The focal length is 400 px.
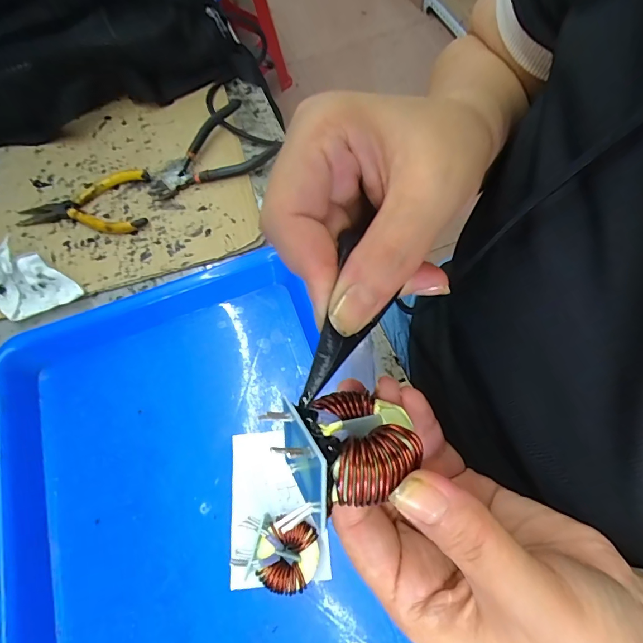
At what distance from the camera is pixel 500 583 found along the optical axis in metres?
0.119

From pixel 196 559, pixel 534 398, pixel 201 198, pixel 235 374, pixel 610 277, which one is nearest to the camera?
pixel 610 277

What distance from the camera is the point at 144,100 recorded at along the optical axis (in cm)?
44.7

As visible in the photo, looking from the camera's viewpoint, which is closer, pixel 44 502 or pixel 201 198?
pixel 44 502

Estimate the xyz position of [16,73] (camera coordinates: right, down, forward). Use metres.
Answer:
(-0.304, -0.247, 0.399)

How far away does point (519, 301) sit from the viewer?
0.677 ft

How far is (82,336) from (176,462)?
0.412 ft

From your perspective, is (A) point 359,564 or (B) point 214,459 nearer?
(A) point 359,564

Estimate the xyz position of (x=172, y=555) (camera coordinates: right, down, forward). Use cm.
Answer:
(-9.8, 15.4, 26.4)

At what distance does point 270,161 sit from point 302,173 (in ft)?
0.944

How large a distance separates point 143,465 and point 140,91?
0.398 metres

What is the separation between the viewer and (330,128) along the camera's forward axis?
13.4cm

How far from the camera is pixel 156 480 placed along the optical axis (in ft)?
0.930

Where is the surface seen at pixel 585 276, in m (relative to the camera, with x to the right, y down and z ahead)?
(0.115, -0.020, 0.174)

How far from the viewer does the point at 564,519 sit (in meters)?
0.166

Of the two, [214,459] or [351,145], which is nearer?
[351,145]

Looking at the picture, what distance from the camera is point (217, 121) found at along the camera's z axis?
0.401 meters

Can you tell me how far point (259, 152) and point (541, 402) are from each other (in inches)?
13.16

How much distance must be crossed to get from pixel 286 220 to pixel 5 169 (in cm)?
44.9

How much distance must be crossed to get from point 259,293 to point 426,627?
0.250 metres

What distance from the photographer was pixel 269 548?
24.1 cm

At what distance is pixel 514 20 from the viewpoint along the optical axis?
0.764 ft

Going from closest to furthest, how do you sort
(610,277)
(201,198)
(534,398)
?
(610,277) → (534,398) → (201,198)
